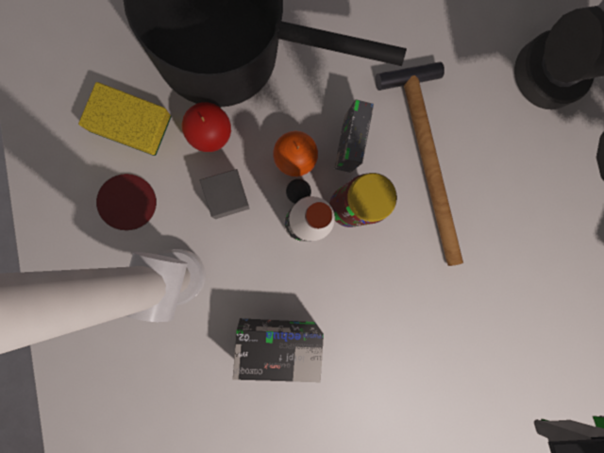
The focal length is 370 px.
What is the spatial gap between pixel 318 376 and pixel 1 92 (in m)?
0.618

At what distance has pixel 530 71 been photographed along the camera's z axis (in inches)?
23.77

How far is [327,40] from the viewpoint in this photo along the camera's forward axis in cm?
47.2

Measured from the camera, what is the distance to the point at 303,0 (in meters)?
0.601

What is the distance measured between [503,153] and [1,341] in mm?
694

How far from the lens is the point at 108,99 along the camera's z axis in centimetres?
52.6

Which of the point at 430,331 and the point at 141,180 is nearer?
the point at 141,180

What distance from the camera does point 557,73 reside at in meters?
0.564

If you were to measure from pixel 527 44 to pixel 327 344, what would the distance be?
609 millimetres

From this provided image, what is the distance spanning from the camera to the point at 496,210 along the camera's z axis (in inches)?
24.54

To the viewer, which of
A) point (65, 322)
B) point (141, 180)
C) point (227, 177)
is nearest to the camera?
point (65, 322)

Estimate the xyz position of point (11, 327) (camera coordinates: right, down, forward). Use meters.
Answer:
(-0.161, 0.056, 0.202)

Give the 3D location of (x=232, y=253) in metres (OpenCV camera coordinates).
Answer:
(-0.108, 0.042, 0.569)

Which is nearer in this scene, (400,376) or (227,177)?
(227,177)

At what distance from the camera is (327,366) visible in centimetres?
57.9

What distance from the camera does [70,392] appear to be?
53.4 centimetres

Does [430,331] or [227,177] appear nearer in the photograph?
[227,177]

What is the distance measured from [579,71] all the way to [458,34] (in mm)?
198

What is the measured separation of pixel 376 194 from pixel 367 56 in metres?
0.181

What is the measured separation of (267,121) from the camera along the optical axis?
585 millimetres

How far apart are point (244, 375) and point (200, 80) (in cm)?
39.3

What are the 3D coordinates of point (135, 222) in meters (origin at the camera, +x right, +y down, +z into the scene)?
(-0.251, -0.006, 0.551)

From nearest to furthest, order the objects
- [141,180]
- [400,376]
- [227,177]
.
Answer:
[227,177]
[141,180]
[400,376]
